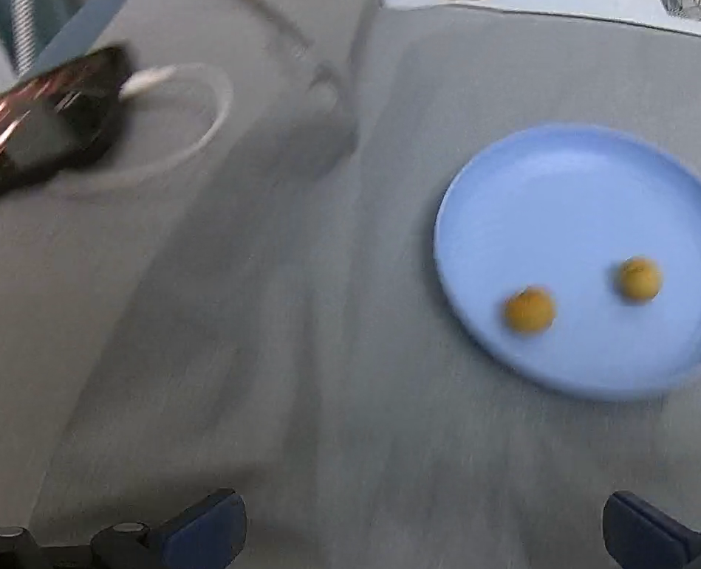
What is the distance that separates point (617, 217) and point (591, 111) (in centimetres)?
11.4

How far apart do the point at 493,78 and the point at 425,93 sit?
0.187ft

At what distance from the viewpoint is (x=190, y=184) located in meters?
0.234

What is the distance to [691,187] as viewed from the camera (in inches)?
12.06

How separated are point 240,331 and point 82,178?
0.105 m

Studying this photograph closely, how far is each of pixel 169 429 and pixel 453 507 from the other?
0.146 meters

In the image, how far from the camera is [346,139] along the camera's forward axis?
37.4 cm

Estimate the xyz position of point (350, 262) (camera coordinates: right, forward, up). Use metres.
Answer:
(0.000, 0.347, 0.014)

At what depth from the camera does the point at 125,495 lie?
0.190 metres

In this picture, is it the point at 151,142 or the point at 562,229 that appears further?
the point at 562,229

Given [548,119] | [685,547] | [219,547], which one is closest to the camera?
[685,547]

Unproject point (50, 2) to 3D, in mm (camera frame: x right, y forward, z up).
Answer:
(-432, 617, 408)

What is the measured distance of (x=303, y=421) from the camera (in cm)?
27.4

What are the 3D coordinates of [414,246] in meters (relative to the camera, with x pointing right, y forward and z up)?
(0.039, 0.344, 0.024)

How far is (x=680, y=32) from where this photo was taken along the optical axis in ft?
1.392

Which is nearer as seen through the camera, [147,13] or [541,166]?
[147,13]

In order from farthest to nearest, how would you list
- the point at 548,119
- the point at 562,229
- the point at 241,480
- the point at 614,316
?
the point at 548,119 > the point at 562,229 > the point at 614,316 > the point at 241,480

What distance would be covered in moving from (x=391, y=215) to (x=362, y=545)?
207 mm

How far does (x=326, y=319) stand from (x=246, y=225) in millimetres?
80

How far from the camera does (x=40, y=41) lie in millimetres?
606

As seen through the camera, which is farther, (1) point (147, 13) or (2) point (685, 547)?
(1) point (147, 13)

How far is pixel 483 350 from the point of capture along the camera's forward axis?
0.969 feet

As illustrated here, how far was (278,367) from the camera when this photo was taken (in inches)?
10.70
